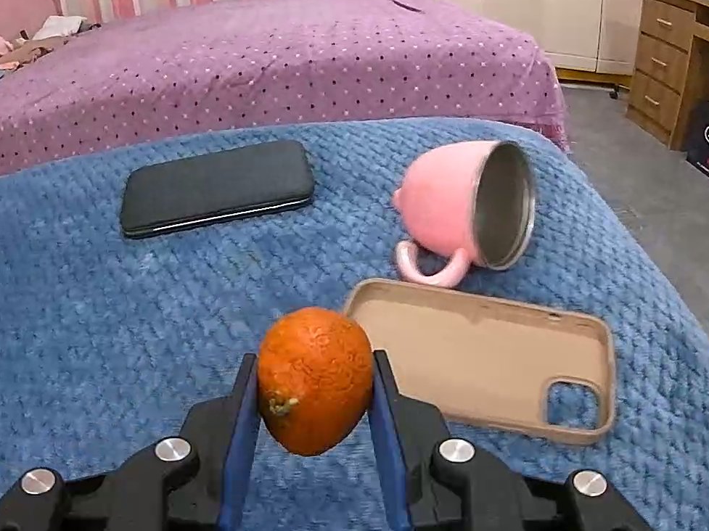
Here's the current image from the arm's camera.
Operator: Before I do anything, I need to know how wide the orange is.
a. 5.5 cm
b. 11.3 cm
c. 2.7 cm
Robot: c
